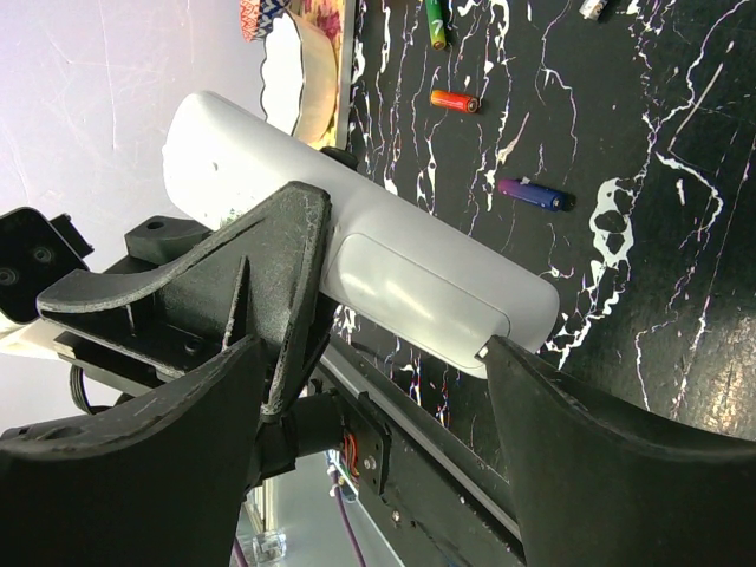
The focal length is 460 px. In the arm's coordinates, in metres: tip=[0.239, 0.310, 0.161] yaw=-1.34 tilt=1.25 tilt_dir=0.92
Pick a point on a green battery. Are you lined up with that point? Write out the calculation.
Green battery: pixel (434, 32)
Where the gripper would land if lowered vertically: (422, 344)
Error right in the image ≈ -0.149 m, ignoring height (the point only appears right of the landing spot because of the viewpoint)
Error up in the image ≈ 0.192 m
Image right, in the arm's axes = (cos(yaw), sin(yaw)) = (cos(-1.34), sin(-1.34)) = (0.229, -0.973)
Image up, in the arm's axes = (-sin(yaw), cos(yaw)) = (0.973, 0.229)
Move = error right × image right + error up × image up = -0.149 × (0.229, -0.973) + 0.192 × (0.973, 0.229) = (0.153, 0.189) m
Goal = tip + move = (0.239, 0.310) + (0.153, 0.189) = (0.392, 0.499) m
Length of the move = √(0.153² + 0.189²) = 0.243 m
Lined up (within 0.02 m)? 0.243 ≥ 0.02, so no
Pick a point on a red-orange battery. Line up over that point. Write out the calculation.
Red-orange battery: pixel (453, 100)
Where the gripper would land if lowered vertically: (422, 344)
Error right in the image ≈ -0.130 m, ignoring height (the point only appears right of the landing spot because of the viewpoint)
Error up in the image ≈ 0.138 m
Image right, in the arm's axes = (cos(yaw), sin(yaw)) = (cos(-1.34), sin(-1.34)) = (0.229, -0.973)
Image up, in the arm's axes = (-sin(yaw), cos(yaw)) = (0.973, 0.229)
Move = error right × image right + error up × image up = -0.130 × (0.229, -0.973) + 0.138 × (0.973, 0.229) = (0.105, 0.158) m
Goal = tip + move = (0.239, 0.310) + (0.105, 0.158) = (0.344, 0.468) m
Length of the move = √(0.105² + 0.158²) = 0.190 m
Already lined up (within 0.02 m)? 0.190 ≥ 0.02, so no
